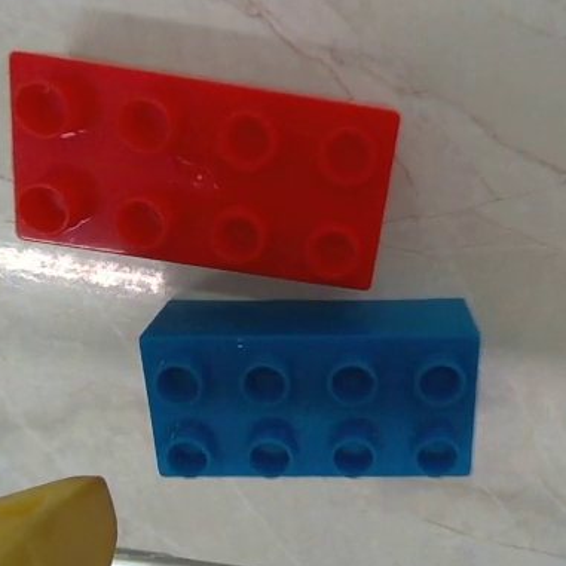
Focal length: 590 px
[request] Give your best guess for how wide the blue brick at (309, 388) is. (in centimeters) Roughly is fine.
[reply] 4 cm
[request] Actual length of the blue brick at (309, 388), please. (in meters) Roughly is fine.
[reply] Maybe 0.06 m.
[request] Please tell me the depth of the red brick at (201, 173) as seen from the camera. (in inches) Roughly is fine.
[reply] About 4 in from the camera.
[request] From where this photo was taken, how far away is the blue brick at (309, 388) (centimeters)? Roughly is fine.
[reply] Roughly 11 cm from the viewpoint.
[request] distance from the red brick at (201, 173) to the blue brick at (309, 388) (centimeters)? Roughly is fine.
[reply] The distance is about 4 cm.
